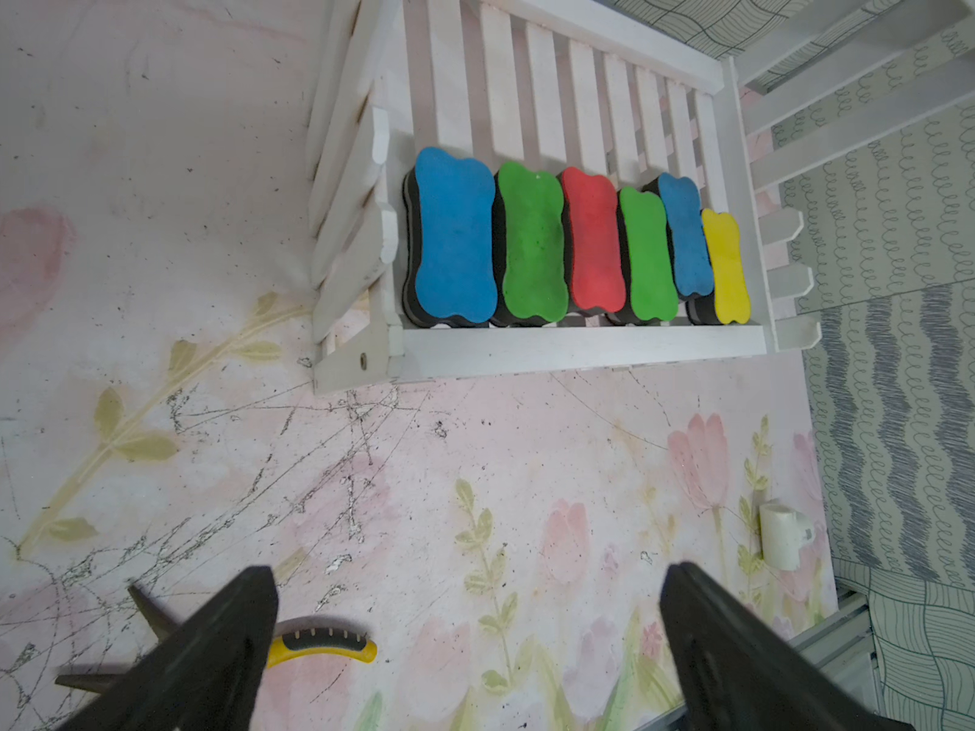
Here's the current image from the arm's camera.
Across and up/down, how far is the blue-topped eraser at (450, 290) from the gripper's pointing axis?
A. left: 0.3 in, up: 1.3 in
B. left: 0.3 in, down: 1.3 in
A
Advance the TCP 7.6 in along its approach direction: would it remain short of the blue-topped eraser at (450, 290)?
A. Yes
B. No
B
